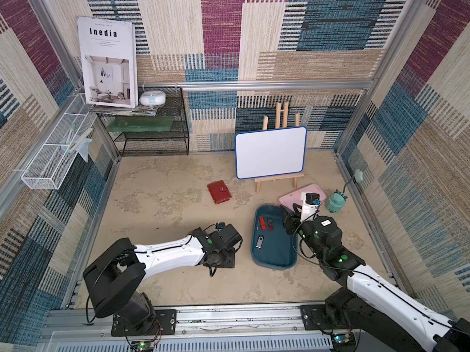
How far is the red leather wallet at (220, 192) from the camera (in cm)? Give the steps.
Edge pixels: (214, 181), (225, 203)
Physical size ≈ 11.6 cm
Apparent size = √((225 − 214)² + (203 − 181)²) = 25 px
Focal length ≈ 230 px
Distance = focal length × physical size ÷ apparent size = 230 × 11.6 ÷ 25 = 106.7 cm
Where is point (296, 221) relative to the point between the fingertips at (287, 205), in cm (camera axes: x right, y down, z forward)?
-0.2, 3.7, -10.1
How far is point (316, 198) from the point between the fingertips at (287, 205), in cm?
14.3
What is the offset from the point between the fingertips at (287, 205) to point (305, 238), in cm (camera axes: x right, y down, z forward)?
1.7, 8.1, -12.5
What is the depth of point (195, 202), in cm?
104.2
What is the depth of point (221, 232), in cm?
67.8
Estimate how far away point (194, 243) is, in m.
0.586
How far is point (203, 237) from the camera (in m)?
0.632
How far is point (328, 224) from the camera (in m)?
0.605
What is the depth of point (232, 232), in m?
0.671
